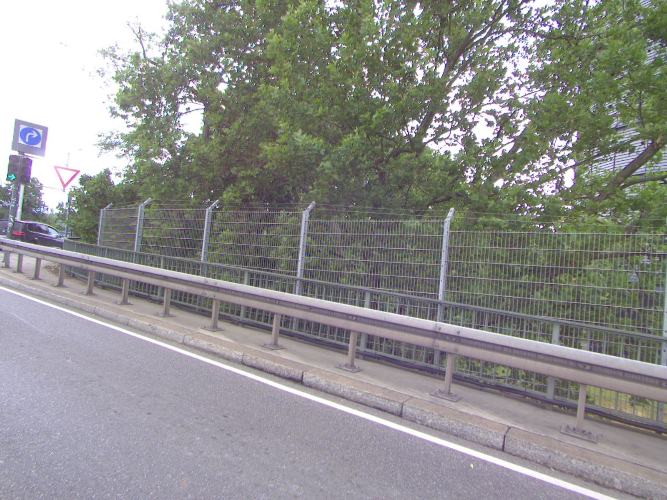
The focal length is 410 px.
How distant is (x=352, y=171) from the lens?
790 cm

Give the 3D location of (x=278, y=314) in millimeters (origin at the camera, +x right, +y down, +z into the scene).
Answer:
(-790, 900, 5975)

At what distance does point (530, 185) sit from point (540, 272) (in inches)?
85.8

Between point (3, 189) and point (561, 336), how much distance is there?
52499 millimetres

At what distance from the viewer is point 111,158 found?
2171cm

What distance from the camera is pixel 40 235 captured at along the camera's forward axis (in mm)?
22570

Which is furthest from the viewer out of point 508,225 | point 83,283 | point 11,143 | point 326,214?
point 11,143

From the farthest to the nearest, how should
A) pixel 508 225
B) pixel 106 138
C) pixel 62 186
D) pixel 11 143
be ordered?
pixel 106 138, pixel 62 186, pixel 11 143, pixel 508 225

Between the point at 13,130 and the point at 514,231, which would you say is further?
the point at 13,130

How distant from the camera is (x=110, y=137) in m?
19.9

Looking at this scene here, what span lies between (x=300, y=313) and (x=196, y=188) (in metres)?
7.76

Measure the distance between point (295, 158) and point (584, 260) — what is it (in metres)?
5.93

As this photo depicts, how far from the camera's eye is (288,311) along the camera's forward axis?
5865 mm

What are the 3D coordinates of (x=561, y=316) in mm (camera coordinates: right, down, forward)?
(3046, 846, 5351)

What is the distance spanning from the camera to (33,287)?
9.36 meters

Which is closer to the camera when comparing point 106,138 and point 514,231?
point 514,231

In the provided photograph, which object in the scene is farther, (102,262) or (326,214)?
(326,214)

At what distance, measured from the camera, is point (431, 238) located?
23.4ft

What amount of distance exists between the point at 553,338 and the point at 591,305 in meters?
0.69

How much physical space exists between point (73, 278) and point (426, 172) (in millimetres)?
10351

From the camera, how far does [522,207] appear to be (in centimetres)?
691

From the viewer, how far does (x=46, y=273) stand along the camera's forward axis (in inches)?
482

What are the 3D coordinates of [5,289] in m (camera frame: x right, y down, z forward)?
(-7.25, 0.84, 9.38)
